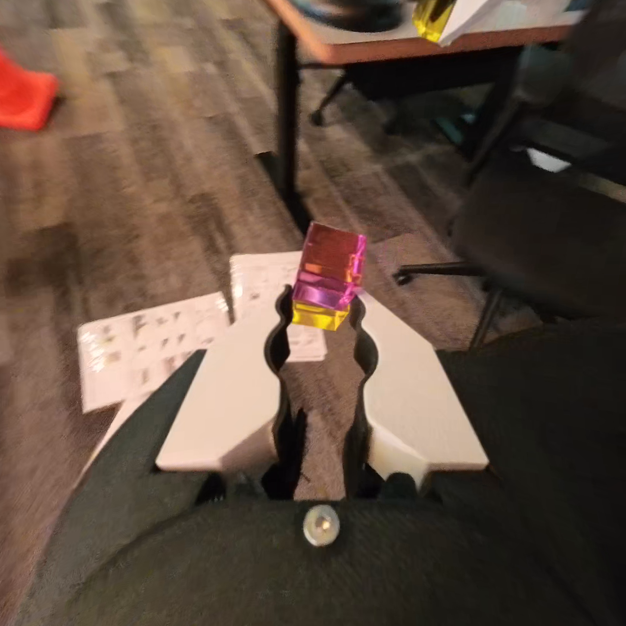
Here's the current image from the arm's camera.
closer to viewer the carpet at 130,202 vs the black leg at 287,117: The black leg
farther object (the yellow cube at 315,316 | the desk at 393,44): The desk
nearer item, the point at 10,364 vs the point at 239,41: The point at 10,364
